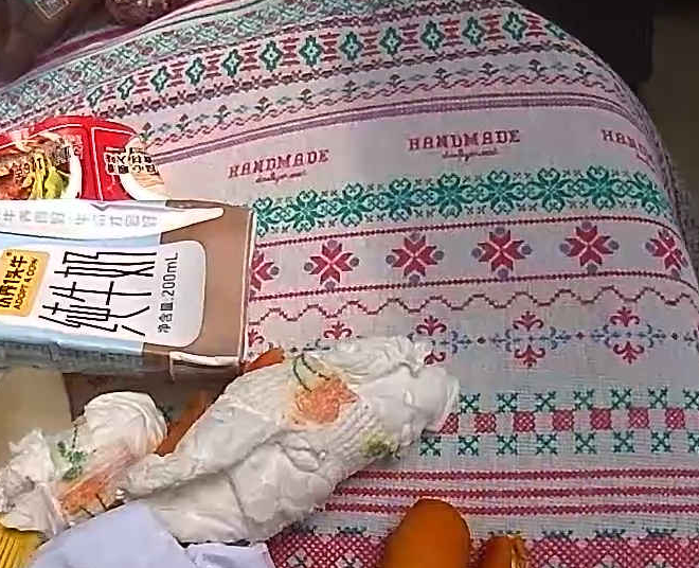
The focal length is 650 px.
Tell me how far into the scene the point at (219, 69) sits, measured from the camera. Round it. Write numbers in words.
twenty-nine centimetres
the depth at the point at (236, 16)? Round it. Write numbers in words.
thirty-one centimetres
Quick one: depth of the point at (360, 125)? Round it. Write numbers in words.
twenty-five centimetres
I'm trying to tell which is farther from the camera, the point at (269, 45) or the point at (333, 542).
the point at (269, 45)
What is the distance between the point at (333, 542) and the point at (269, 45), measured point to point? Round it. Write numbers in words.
twenty-two centimetres
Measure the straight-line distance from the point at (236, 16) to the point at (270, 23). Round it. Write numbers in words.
two centimetres
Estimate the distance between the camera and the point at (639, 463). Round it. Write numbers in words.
sixteen centimetres
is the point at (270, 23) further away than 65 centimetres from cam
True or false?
false
